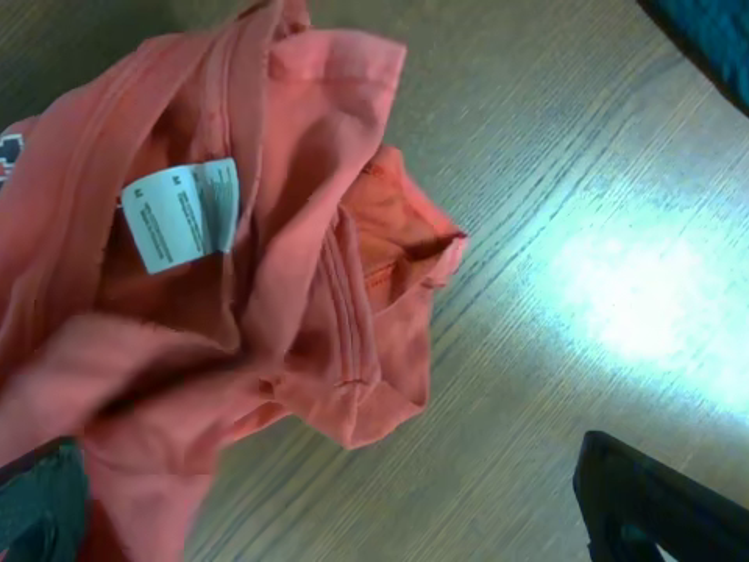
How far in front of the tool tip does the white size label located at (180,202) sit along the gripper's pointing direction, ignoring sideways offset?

3.5 in

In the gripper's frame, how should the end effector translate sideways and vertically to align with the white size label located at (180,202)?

Left by 2.0 in / up by 0.9 in

